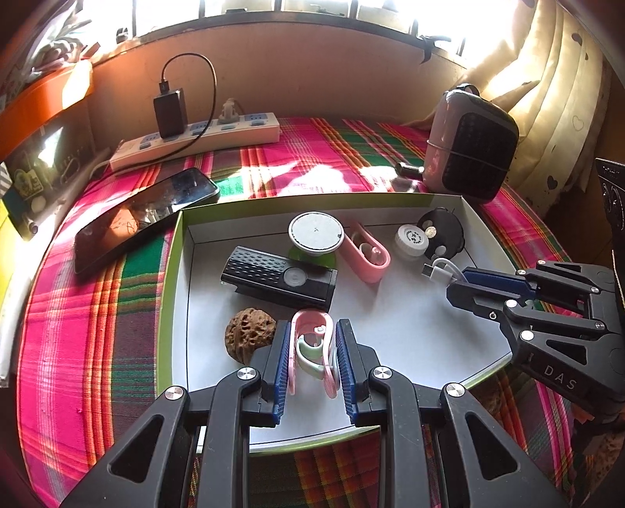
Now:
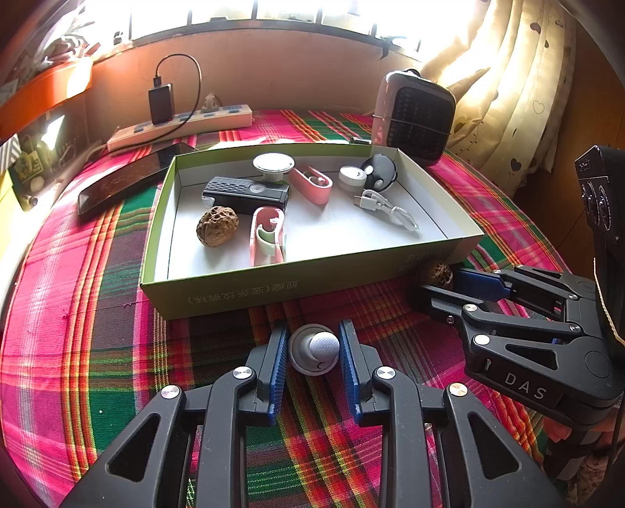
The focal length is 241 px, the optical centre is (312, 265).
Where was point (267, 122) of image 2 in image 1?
[297, 135]
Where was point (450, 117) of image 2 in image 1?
[512, 150]
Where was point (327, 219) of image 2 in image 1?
[382, 310]
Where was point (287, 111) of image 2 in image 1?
[319, 121]
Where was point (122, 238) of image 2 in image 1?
[126, 319]
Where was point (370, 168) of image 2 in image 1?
[433, 229]
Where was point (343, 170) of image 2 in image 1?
[401, 234]
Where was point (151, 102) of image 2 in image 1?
[157, 113]
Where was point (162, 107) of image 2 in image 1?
[170, 118]
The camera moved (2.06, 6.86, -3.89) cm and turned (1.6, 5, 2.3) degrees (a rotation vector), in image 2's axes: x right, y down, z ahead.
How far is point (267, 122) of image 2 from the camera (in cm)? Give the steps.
Match in image 1: (297, 135)
Lens distortion: too large to triangulate
Depth by eye ≈ 36.2 cm
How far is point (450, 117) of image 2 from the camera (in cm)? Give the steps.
Match in image 1: (512, 150)
Lens distortion: too large to triangulate
Depth by eye ≈ 24.7 cm
